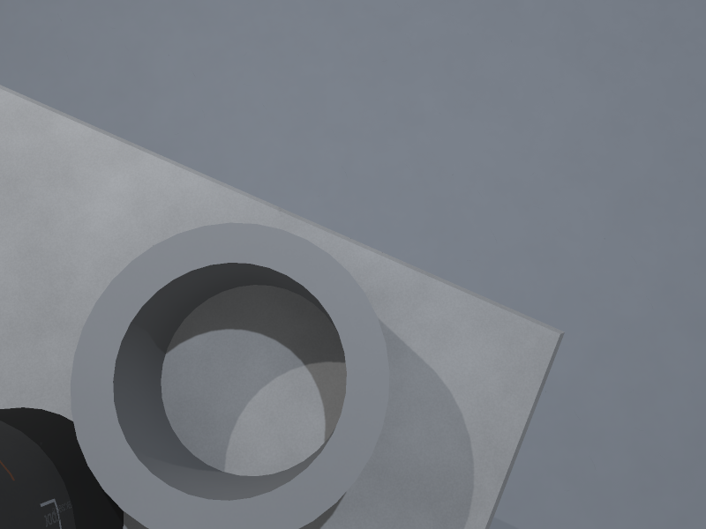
Input: Depth reading at the spot at pixel <3, 434>? Tell me briefly.
Output: 18.9 cm.
Input: Depth reading at the spot at pixel <424, 57>? Tell me briefly.
Output: 95.1 cm.
Input: Depth reading at the spot at pixel <116, 281>? Tell me briefly.
Output: 20.0 cm.
